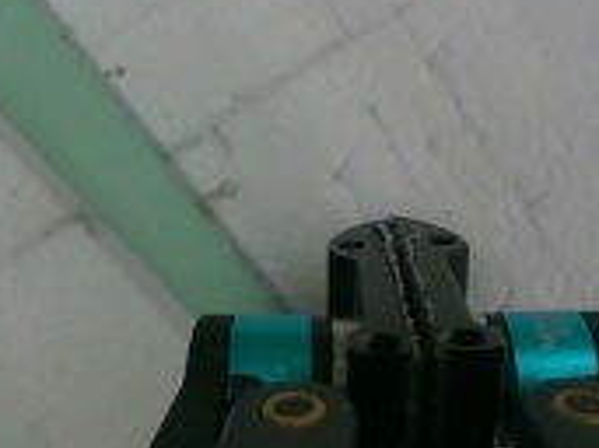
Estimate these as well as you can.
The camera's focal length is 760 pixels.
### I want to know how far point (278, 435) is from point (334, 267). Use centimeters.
2.9 cm

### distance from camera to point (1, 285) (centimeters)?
11.7 cm

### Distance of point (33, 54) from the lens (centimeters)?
11.7 cm

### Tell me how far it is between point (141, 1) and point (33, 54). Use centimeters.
1.8 cm

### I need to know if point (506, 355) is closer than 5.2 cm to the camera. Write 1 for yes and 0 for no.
0

